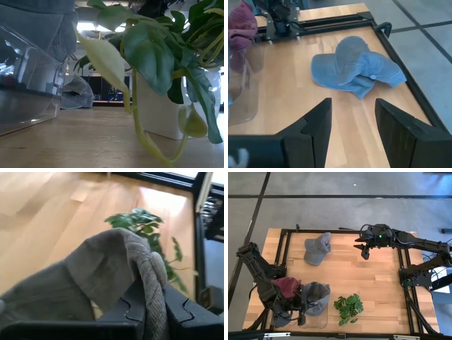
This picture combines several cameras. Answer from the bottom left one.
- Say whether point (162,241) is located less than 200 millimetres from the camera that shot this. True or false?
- False.
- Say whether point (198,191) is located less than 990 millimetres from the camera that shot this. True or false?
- True.
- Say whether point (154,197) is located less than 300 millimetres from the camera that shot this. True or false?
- False.
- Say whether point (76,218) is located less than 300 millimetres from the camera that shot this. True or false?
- False.
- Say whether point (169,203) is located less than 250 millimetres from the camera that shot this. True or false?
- False.
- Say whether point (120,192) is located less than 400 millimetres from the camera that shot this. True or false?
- False.
